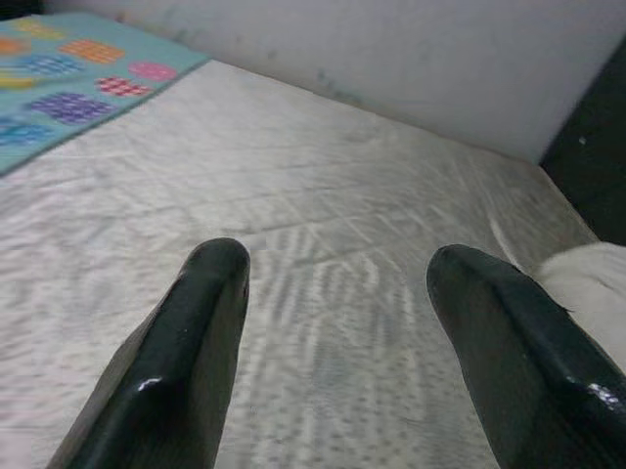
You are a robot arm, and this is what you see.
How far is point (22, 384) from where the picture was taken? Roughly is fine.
Approx. 399 mm
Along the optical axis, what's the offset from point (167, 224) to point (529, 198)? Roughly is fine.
Approx. 520 mm
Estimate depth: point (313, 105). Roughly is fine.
Approx. 1285 mm
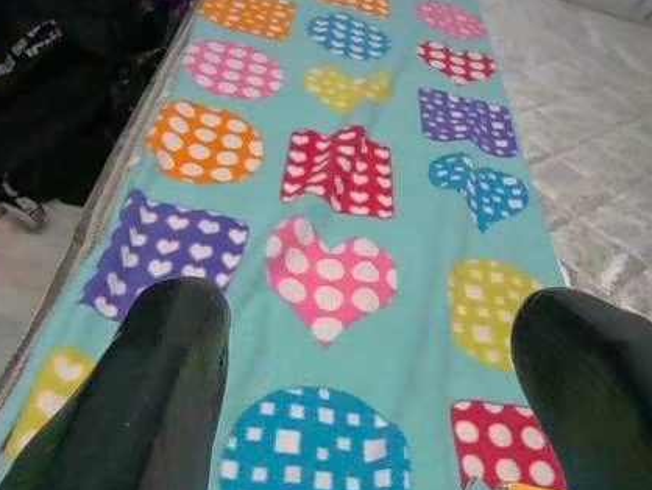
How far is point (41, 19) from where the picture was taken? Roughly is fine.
Approx. 1096 mm
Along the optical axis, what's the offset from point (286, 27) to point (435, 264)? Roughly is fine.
Approx. -300 mm
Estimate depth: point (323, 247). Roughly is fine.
Approx. 584 mm
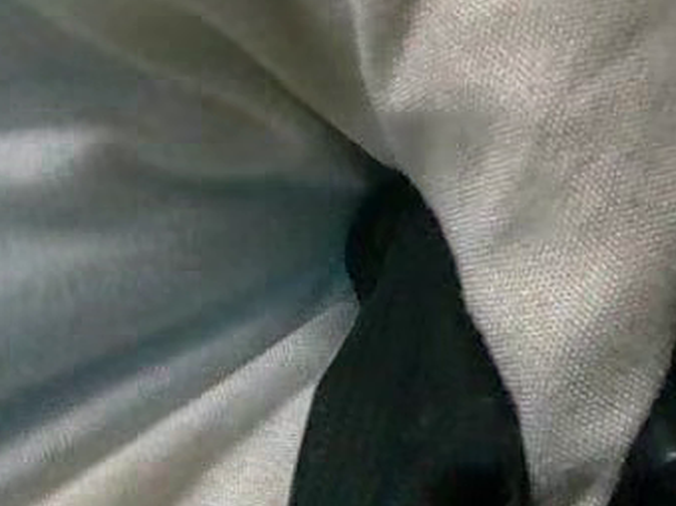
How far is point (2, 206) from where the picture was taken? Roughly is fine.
Approx. 86 mm
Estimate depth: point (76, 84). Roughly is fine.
Approx. 85 mm
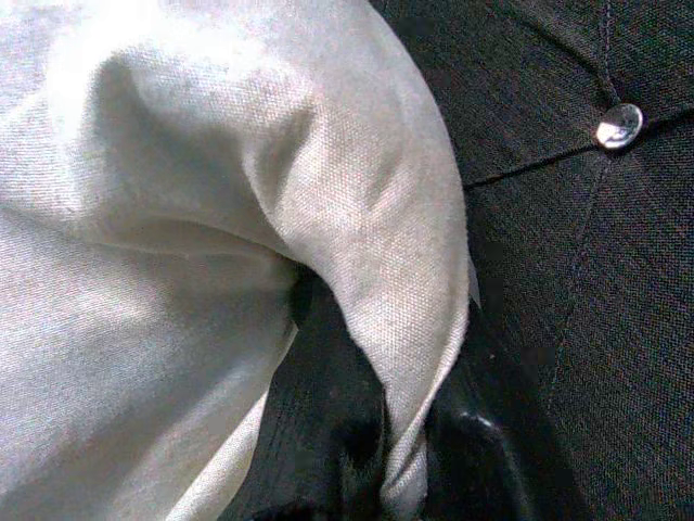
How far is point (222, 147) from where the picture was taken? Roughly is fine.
Approx. 62 mm
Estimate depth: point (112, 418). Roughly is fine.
Approx. 82 mm
